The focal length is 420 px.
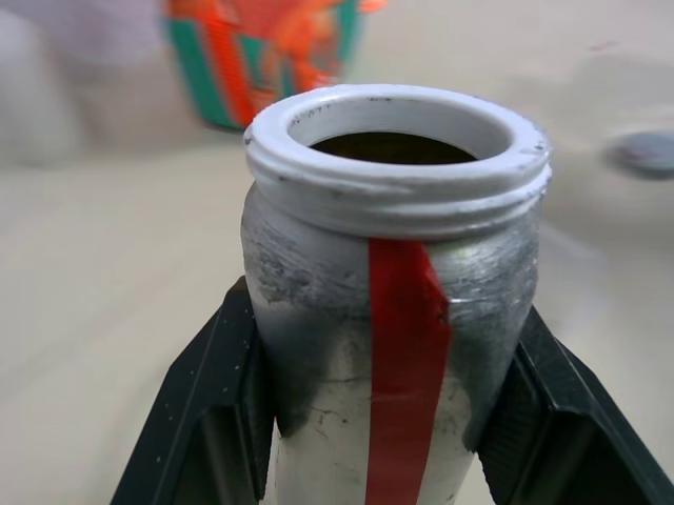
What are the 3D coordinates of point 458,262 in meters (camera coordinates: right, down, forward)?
(0.016, 0.001, 0.053)

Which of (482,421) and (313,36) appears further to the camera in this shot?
(313,36)

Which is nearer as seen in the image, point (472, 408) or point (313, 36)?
point (472, 408)

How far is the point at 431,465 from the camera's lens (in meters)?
0.07

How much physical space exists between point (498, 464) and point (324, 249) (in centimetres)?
4.9

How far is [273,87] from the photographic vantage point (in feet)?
1.16

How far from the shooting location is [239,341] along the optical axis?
0.07 metres

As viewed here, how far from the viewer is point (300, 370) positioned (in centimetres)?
6.2

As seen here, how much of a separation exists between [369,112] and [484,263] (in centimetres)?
3.0

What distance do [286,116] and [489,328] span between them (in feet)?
0.14

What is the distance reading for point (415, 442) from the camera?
0.210 feet

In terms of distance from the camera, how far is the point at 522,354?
2.53 inches

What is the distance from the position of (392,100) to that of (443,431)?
0.05m

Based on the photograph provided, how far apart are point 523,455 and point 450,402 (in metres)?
0.01

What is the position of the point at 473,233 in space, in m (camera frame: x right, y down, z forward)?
(0.017, -0.003, 0.052)

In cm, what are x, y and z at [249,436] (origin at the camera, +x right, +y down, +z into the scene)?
(-1.3, 2.7, 6.2)

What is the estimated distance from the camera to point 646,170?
296mm

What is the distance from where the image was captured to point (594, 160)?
0.31m

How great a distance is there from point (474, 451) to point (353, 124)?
0.207 ft

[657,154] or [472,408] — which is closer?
[472,408]

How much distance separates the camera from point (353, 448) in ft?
0.21
